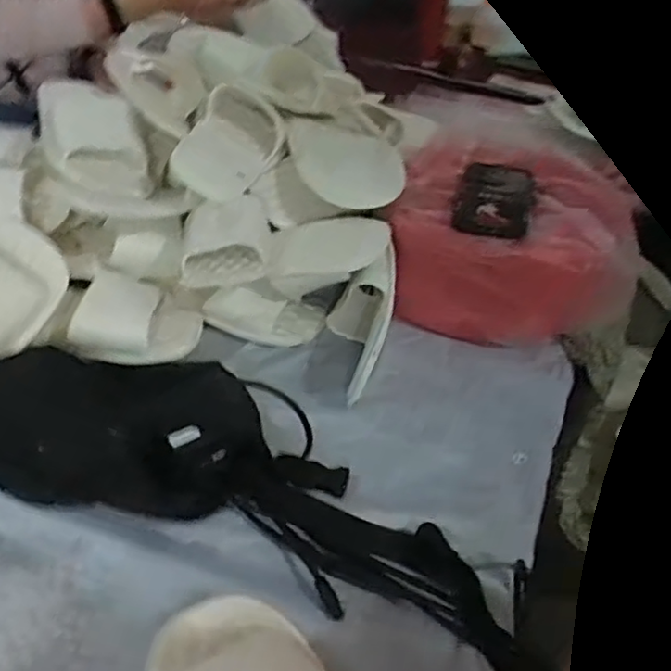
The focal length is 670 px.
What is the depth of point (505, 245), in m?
0.73
